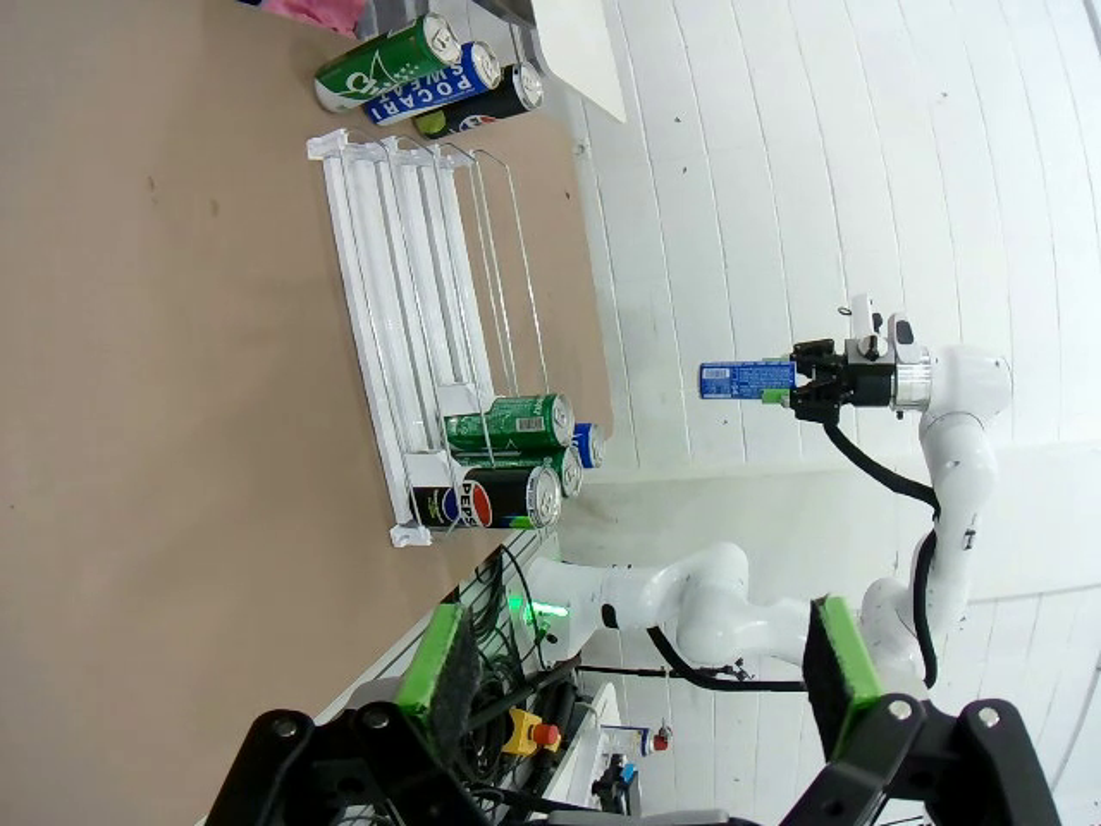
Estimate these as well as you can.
The width of the black can at (518, 498) is 5 centimeters.
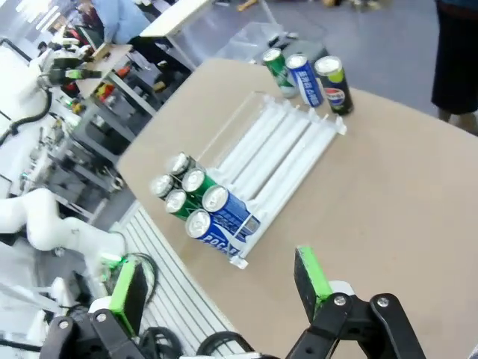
The width of the blue can at (229, 212) is 6 centimeters.
